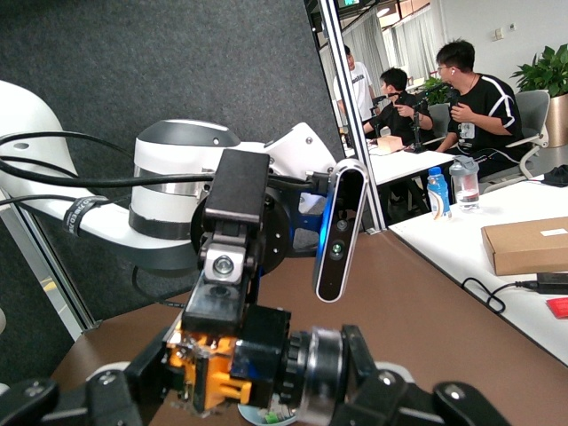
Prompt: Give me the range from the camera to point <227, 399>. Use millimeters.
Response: Maybe 124 mm.

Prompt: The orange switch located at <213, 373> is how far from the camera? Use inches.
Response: Somewhere near 4.7 in.

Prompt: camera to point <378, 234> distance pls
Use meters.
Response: About 1.314 m from the camera.

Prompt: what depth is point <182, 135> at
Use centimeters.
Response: It's about 32.6 cm away.

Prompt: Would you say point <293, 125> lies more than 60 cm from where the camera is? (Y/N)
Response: Y

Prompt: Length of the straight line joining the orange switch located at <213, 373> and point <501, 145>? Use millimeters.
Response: Roughly 2828 mm.

